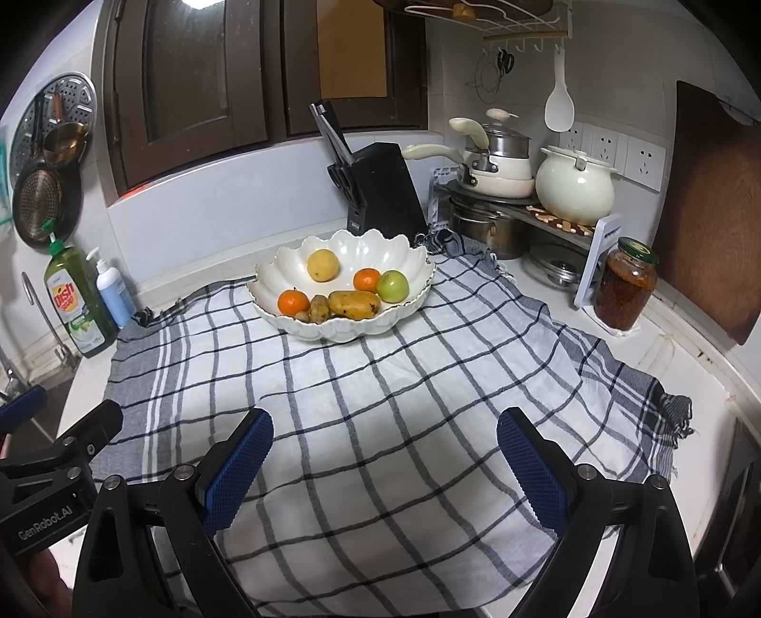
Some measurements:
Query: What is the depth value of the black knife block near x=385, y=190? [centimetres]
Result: 51.0 cm
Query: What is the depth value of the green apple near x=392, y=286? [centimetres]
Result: 43.1 cm
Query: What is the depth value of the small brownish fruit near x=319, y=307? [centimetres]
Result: 40.9 cm
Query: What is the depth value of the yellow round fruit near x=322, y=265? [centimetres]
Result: 48.6 cm
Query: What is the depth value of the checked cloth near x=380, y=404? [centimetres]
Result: 31.9 cm
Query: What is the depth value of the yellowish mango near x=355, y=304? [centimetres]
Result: 40.1 cm
